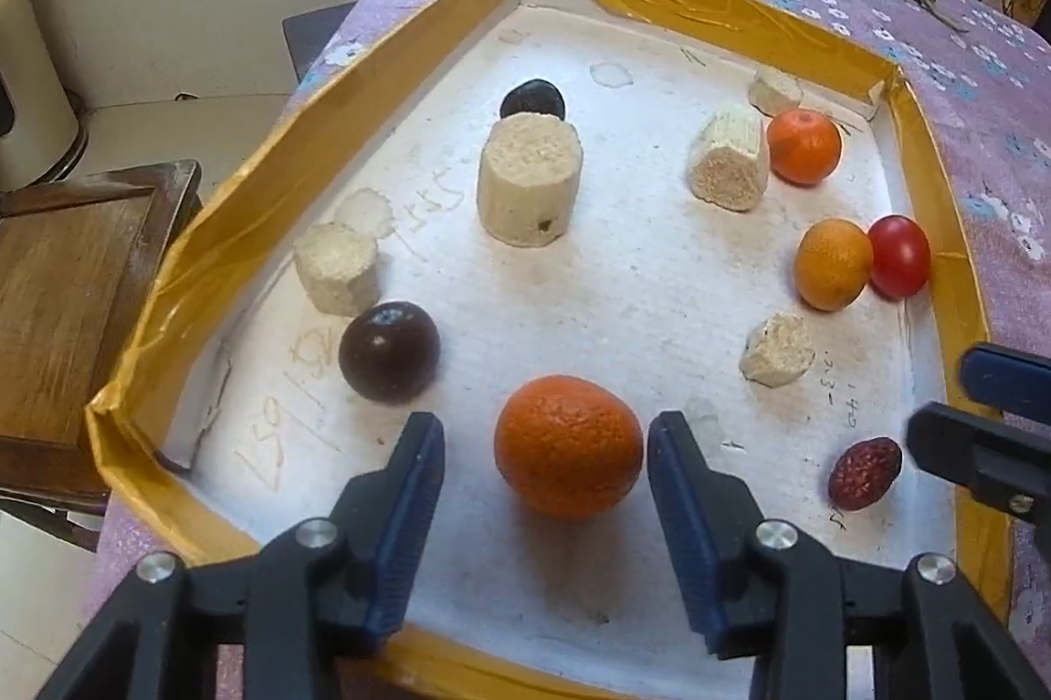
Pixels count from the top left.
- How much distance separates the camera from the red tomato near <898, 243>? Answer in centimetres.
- It's 18.4 centimetres away.
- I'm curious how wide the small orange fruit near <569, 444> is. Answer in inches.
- Somewhere near 1.3 inches.
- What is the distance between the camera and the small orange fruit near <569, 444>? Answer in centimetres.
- Estimated at 11.6 centimetres.
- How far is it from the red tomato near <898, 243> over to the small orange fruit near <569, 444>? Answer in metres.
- Somewhere around 0.155 metres.
